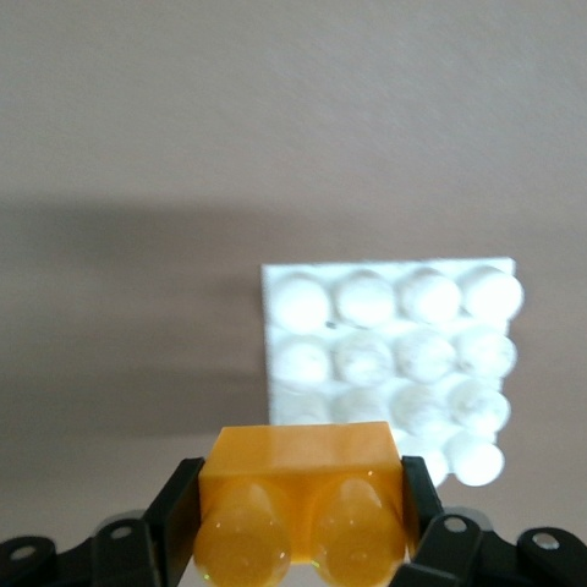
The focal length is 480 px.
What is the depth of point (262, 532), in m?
0.125
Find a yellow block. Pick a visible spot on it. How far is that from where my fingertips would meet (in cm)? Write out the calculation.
Where the fingertips would meet: pixel (304, 478), depth ≈ 16.4 cm
Yellow block: pixel (290, 494), depth ≈ 14.0 cm
Forward = object depth − fingertip depth = 14.0 − 16.4 = -2.4 cm
Right of the fingertips ≈ -0.3 cm
Down from the fingertips ≈ -0.4 cm
Distance = √(forward² + right² + down²) = √((-2.4)² + (-0.3)² + (-0.4)²) = 2.5 cm
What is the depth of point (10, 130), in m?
0.198
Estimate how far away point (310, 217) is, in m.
0.227
